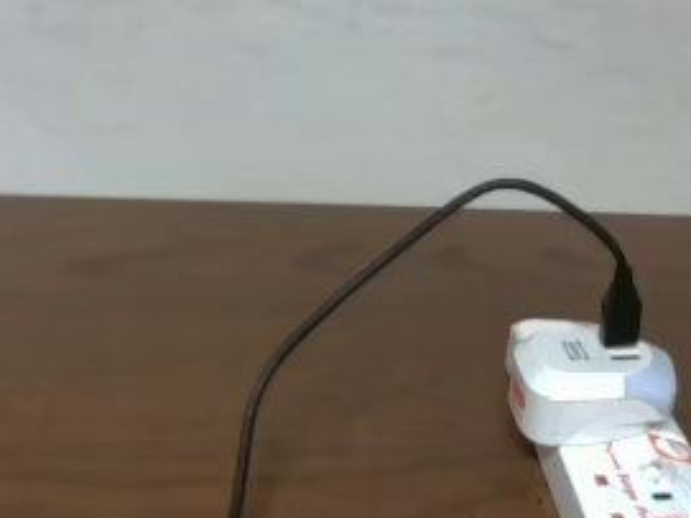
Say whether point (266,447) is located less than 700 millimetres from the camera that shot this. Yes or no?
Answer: Yes
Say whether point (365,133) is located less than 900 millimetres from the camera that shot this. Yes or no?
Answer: Yes
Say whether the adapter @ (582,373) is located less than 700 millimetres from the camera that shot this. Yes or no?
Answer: Yes
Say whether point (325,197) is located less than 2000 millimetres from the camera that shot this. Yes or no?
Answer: Yes
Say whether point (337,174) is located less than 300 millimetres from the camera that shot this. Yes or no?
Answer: No
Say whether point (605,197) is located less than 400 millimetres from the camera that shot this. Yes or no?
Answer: No
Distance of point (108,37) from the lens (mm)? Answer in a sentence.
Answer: The depth is 566 millimetres.
